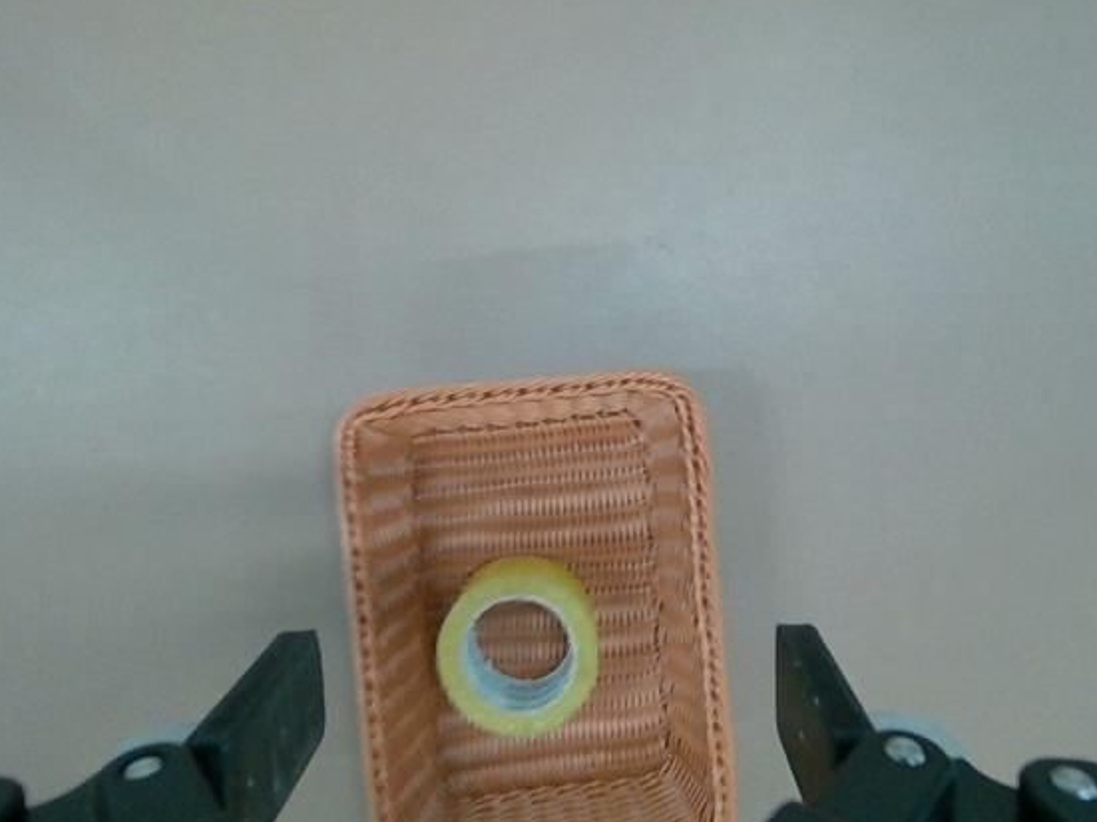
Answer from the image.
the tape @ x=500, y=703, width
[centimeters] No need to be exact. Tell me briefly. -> Something like 11 centimeters.
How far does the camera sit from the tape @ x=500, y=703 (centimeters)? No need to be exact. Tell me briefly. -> 52 centimeters from the camera.
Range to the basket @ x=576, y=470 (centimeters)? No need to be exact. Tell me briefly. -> Maybe 57 centimeters.
